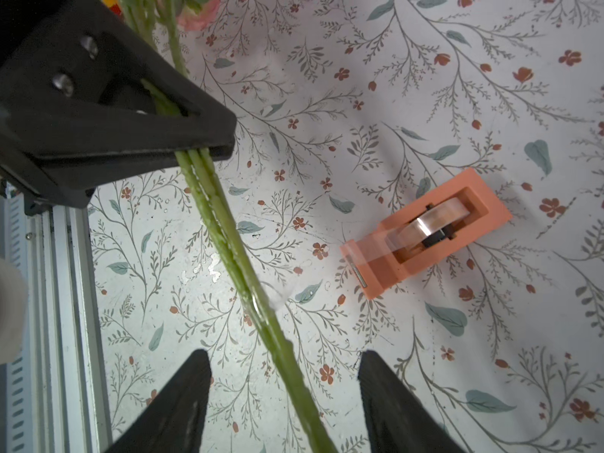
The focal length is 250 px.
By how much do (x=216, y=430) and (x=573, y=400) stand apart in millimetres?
293

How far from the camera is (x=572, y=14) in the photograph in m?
0.27

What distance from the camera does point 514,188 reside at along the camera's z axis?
9.50 inches

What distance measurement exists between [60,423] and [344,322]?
0.35 meters

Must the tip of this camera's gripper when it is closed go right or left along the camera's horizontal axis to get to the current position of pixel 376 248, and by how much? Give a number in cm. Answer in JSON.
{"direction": "right", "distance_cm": 6.8}

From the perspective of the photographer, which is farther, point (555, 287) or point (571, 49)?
point (571, 49)

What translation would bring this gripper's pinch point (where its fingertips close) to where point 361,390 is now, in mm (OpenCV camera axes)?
(28, 8, 1)

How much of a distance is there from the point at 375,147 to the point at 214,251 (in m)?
0.21

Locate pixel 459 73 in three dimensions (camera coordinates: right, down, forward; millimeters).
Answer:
(166, -151, 276)

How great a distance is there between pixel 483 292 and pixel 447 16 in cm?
28.3

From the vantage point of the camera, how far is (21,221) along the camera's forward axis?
358 mm

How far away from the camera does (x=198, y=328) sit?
270 millimetres

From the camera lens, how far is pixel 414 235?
0.616 ft

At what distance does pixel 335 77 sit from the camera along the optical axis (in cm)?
30.6

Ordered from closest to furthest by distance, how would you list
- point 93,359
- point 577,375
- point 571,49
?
point 577,375 < point 571,49 < point 93,359

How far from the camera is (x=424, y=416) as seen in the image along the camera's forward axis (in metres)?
0.07

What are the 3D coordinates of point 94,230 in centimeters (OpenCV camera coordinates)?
(-28.3, 0.5, 32.6)

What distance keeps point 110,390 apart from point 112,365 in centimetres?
2.4

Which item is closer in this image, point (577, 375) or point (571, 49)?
point (577, 375)

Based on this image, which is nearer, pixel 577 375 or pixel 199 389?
pixel 199 389

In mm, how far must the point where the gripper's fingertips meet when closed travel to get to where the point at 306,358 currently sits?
163

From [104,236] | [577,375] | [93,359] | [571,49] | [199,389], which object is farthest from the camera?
[104,236]

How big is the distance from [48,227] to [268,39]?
0.40m

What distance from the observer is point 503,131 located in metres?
0.26

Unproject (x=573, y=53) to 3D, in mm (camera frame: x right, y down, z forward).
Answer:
(261, -155, 258)

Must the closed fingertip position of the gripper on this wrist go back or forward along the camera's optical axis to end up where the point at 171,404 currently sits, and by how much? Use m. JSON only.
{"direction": "back", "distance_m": 0.030}

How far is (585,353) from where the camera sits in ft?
0.68
